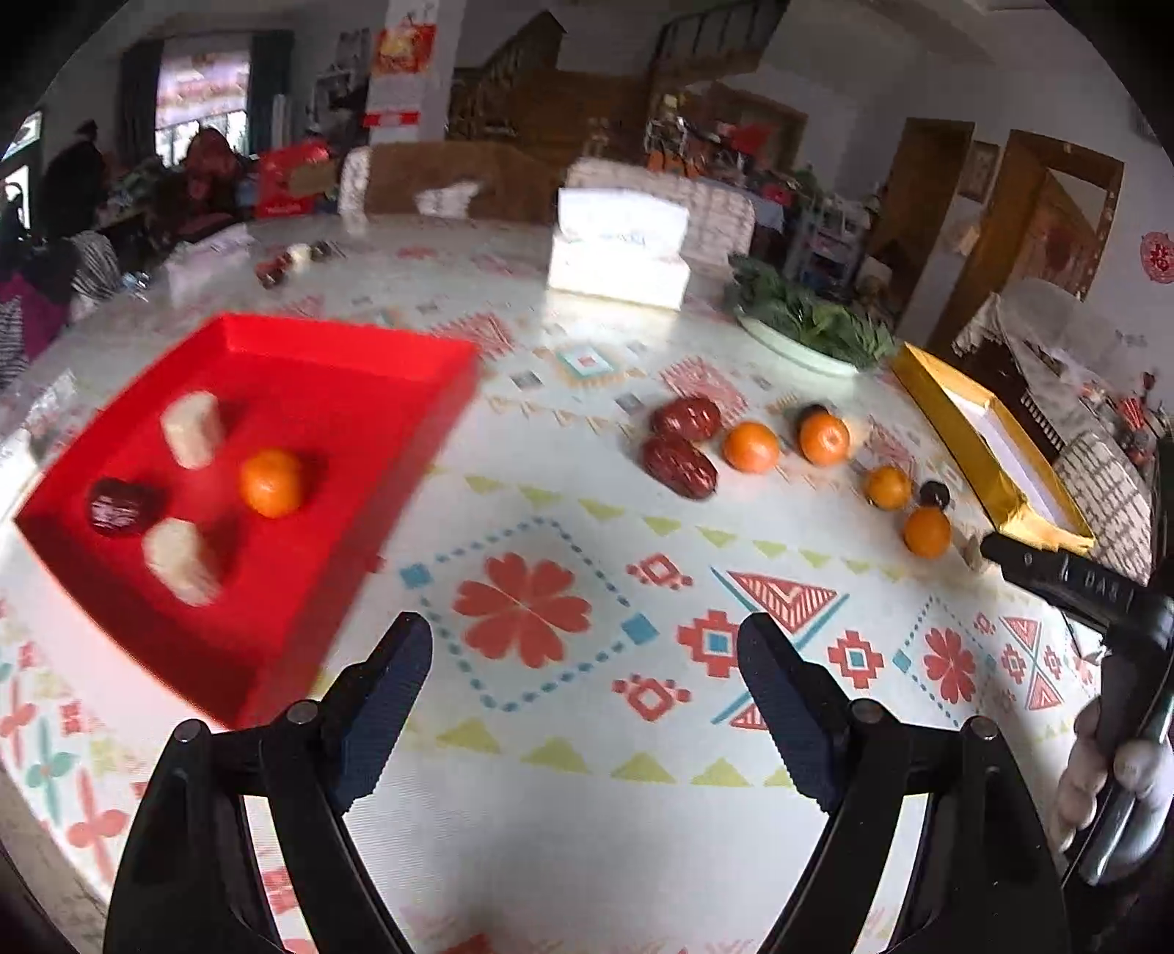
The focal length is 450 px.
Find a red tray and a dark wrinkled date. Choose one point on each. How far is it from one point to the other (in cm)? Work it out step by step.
Red tray: pixel (365, 402), depth ≈ 24.8 cm
Dark wrinkled date: pixel (670, 459), depth ≈ 22.7 cm
Offset in the image plane ≈ 18.1 cm
Depth offset = 24.8 - 22.7 = 2.1 cm
Straight-line distance = sqrt(offset in the image plane^2 + depth offset^2) = sqrt(18.1^2 + 2.1^2) = 18.2 cm
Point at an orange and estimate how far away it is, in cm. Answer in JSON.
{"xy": [271, 475], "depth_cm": 16.4}
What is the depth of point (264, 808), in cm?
9.7
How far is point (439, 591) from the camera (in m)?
0.18
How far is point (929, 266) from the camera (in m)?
2.12
